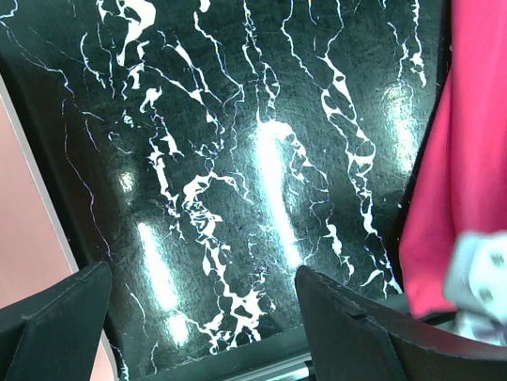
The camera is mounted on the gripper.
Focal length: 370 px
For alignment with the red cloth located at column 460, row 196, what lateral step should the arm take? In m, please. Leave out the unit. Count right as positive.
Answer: 0.210
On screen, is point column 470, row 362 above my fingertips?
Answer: no
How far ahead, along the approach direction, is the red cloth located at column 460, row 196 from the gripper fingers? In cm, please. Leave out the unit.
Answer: 13.4
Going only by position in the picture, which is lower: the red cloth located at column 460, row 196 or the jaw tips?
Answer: the jaw tips
